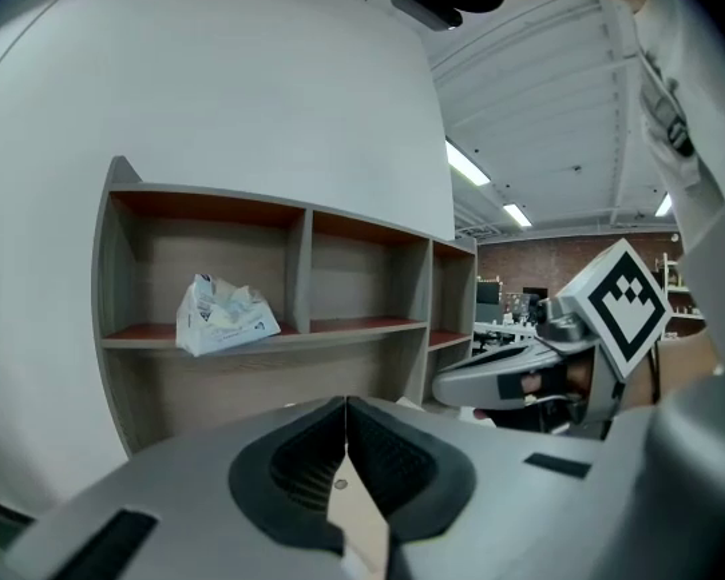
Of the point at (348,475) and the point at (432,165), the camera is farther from the point at (432,165).
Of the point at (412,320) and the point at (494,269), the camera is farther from the point at (494,269).
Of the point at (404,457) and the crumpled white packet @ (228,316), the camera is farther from the crumpled white packet @ (228,316).
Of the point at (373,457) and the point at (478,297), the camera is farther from the point at (478,297).
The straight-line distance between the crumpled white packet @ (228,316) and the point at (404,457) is 25.8 cm.
